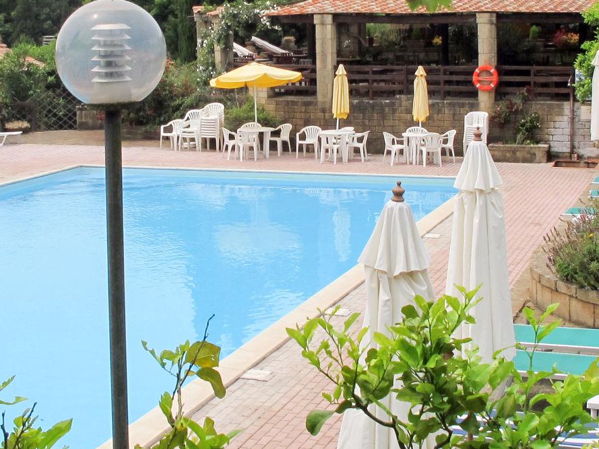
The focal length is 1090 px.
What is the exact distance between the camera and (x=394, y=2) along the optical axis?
22542 mm

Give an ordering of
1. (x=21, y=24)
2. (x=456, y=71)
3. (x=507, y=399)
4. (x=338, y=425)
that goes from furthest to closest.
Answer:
1. (x=21, y=24)
2. (x=456, y=71)
3. (x=338, y=425)
4. (x=507, y=399)

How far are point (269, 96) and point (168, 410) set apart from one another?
22.7 m

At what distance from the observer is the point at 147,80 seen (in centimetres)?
382

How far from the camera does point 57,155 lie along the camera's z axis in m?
22.0

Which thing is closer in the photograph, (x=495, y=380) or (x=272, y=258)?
(x=495, y=380)

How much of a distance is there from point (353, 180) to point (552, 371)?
17241 mm

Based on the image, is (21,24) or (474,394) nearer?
(474,394)

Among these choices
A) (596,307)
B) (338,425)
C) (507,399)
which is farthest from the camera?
(596,307)

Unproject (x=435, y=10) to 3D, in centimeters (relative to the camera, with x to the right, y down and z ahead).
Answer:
(28, -44, 221)

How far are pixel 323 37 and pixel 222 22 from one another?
10.5 ft

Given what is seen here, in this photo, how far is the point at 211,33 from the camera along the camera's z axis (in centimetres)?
2578

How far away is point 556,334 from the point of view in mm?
8515

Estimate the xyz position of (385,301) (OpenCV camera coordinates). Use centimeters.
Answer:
(43, 39, 558)

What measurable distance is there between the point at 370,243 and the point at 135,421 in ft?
11.9

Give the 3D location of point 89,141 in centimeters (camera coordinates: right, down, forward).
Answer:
(-471, -188, 2437)

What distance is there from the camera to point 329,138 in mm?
21373

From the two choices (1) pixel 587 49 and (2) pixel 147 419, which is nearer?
(2) pixel 147 419

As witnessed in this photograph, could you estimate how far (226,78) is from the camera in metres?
21.7

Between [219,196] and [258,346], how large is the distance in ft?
29.7

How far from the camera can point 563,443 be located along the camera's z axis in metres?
6.39

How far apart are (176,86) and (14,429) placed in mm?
23515

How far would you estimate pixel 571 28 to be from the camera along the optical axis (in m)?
24.8
